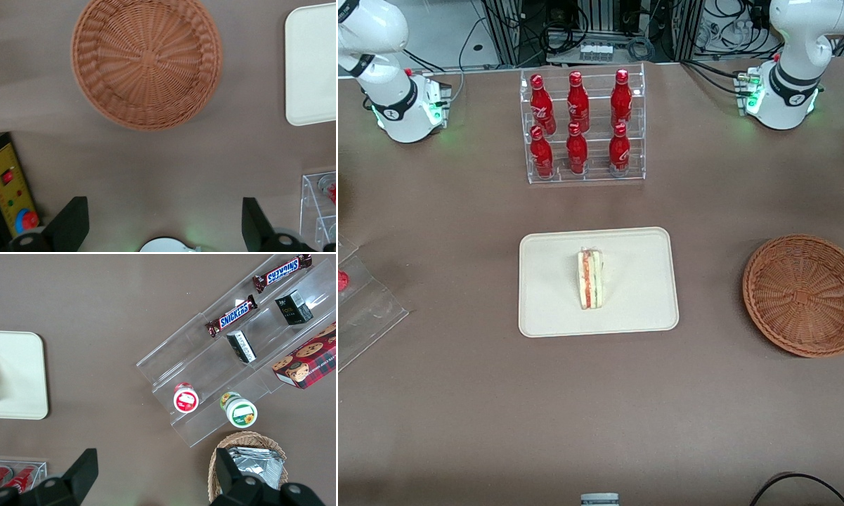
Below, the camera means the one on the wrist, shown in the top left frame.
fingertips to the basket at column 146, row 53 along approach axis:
407 mm.
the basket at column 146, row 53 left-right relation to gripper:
Left.
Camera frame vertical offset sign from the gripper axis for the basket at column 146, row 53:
Up.
